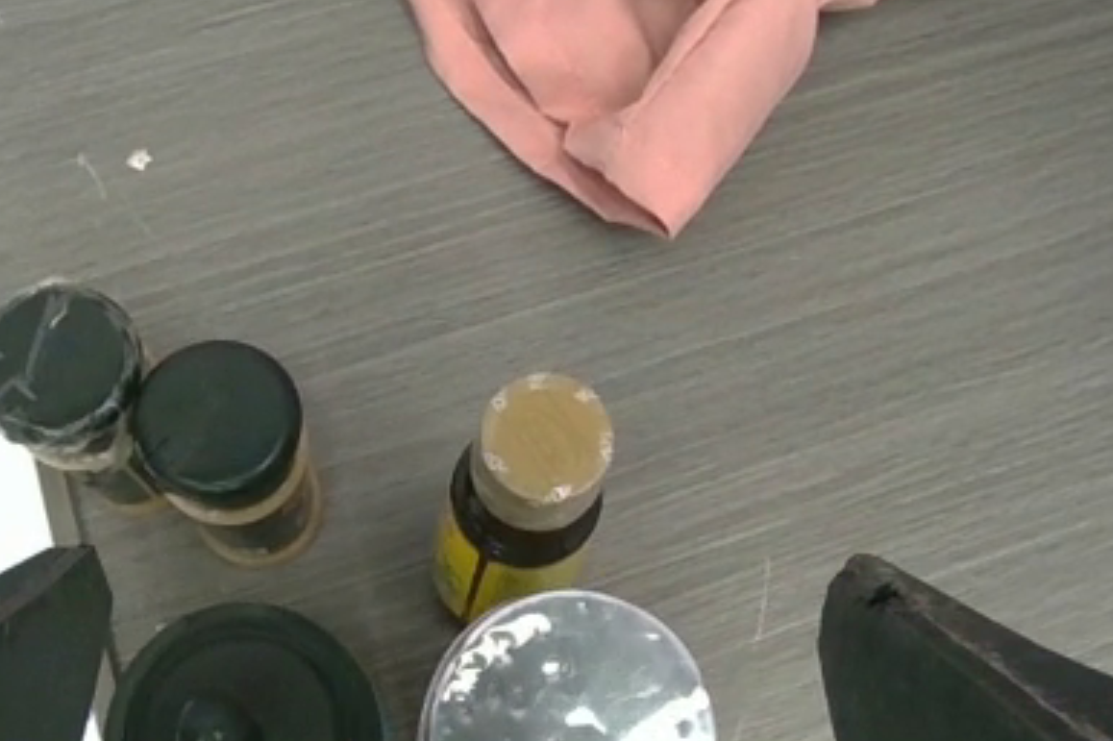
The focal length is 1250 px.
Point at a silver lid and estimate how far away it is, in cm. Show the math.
Location: (569, 739)
Endpoints: (419, 739), (713, 739)
Size in the image = 713 - 419 = 294 px
Real size ≈ 5.7 cm
Distance from the camera = focal length · real size / size in the image = 1250 · 5.7 / 294 = 24.2 cm
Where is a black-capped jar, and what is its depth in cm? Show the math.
Location: (223, 442)
Endpoints: (149, 472), (307, 438)
Size in the image = √((307 - 149)² + (472 - 438)²) = 162 px
Real size ≈ 3.8 cm
Distance from the camera = focal length · real size / size in the image = 1250 · 3.8 / 162 = 29.3 cm
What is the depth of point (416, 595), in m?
0.40
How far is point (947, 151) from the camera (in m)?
0.45
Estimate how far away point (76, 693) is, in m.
0.14
